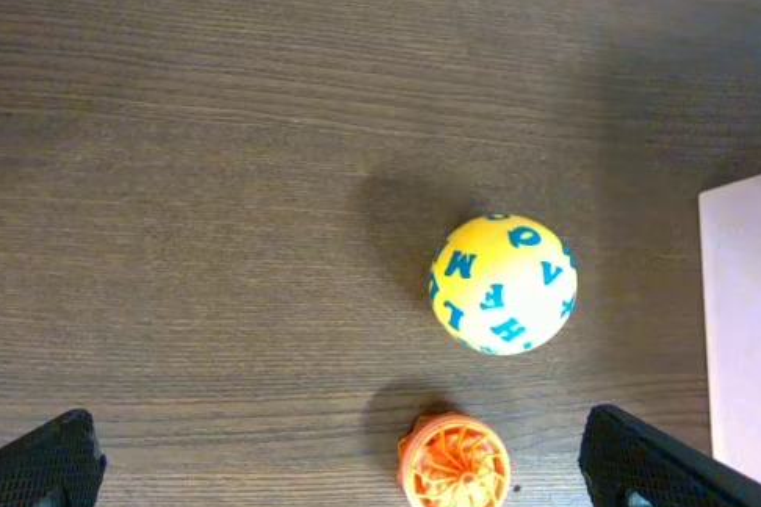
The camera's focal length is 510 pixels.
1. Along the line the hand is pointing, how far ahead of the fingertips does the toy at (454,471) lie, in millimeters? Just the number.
97
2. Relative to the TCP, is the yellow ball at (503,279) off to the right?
yes
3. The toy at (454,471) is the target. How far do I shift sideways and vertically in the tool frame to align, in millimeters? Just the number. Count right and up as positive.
[+51, -122]
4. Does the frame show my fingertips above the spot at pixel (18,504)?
yes
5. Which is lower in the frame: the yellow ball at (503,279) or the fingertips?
the fingertips
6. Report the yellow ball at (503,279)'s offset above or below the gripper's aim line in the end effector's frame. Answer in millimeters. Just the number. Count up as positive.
-29
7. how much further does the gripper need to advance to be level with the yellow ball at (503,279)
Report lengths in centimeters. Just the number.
11.5
